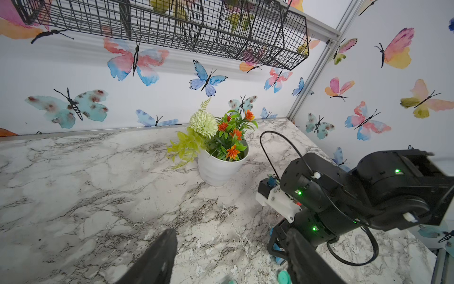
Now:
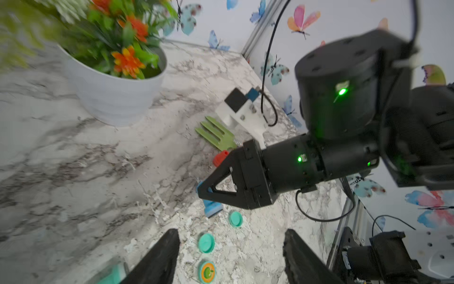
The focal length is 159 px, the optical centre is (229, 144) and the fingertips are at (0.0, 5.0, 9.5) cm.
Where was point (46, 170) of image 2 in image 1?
[188, 215]
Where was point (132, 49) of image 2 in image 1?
[235, 145]
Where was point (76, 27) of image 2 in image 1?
[210, 139]
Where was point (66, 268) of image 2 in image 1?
[204, 277]
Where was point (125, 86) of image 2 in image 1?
[229, 165]
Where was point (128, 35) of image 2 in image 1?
[234, 139]
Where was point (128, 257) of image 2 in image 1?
[234, 278]
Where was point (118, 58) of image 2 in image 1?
[229, 151]
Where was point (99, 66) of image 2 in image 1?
[219, 156]
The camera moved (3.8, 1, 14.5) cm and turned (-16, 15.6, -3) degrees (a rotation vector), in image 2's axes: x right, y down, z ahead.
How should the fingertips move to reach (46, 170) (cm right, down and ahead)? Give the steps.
In image 1: (188, 215)
Lens distortion: small
Without the rotation = (188, 215) rotated by (16, -15.6, 3) degrees = (140, 168)
Parallax in x = 140 - 46 = 94 px
Pixels from centre = 140 - 229 = -89 px
Depth = (focal length · move right - pixels from centre · move ahead) / parallax = (159 · 3.8 - (-89) · 14.5) / 94 = (604.2 - (-1290.5)) / 94 = 1894.7 / 94 = 20.2 cm
Right of the camera ≈ -23.2 cm
Down from the camera ≈ 3.1 cm
Offset = (right, down, depth) - fingertips = (-23.2, 3.1, 20.2) - (0.0, 5.0, 9.5) = (-23.2, -1.9, 10.7) cm
Would the fingertips close on that exact spot? no
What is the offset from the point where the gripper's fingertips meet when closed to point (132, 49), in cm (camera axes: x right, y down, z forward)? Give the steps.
In image 1: (235, 145)
Lens distortion: small
Without the rotation = (235, 145) rotated by (16, -15.6, 3) degrees = (191, 98)
Parallax in x = 191 - 132 = 59 px
Pixels from centre = 191 - 229 = -38 px
Depth = (focal length · move right - pixels from centre · move ahead) / parallax = (159 · 3.8 - (-38) · 14.5) / 59 = (604.2 - (-551)) / 59 = 1155.2 / 59 = 19.6 cm
Right of the camera ≈ -11.9 cm
Down from the camera ≈ -11.0 cm
Offset = (right, down, depth) - fingertips = (-11.9, -11.0, 19.6) - (0.0, 5.0, 9.5) = (-11.9, -16.0, 10.1) cm
Would the fingertips close on that exact spot? no
